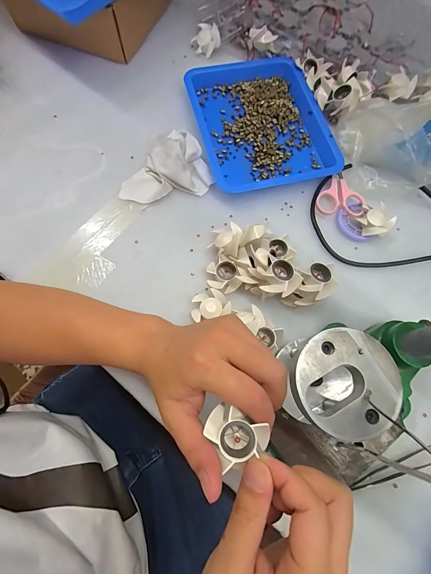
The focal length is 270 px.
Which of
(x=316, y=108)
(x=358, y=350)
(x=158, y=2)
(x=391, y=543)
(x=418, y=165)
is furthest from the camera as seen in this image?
(x=158, y=2)

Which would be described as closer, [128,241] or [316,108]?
[128,241]

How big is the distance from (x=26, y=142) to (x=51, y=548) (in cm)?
45.7

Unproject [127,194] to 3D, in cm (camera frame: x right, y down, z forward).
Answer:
(-11.4, -12.0, 35.1)

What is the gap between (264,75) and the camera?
41.2 centimetres

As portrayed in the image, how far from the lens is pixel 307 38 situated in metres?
0.413

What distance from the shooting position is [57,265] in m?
0.325

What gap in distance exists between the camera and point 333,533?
156 mm

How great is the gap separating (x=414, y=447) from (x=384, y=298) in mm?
160

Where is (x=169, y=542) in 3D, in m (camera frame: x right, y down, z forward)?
(-0.064, 0.359, 0.383)

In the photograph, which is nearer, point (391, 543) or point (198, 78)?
point (391, 543)

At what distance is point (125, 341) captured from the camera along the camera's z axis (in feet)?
0.799

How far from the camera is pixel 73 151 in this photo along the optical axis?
1.217 ft

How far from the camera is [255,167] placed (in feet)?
1.217

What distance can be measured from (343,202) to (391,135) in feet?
0.345

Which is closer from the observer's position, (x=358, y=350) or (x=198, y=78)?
(x=358, y=350)

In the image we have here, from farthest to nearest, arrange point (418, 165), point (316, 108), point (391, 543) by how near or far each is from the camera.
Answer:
point (316, 108), point (418, 165), point (391, 543)

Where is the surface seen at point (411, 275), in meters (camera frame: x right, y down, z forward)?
(0.240, -0.014, 0.333)

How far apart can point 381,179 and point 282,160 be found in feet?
0.435

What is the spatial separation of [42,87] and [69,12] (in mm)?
118

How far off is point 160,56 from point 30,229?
1.125ft

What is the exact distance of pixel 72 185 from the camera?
35.1cm

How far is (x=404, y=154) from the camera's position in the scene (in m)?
0.353
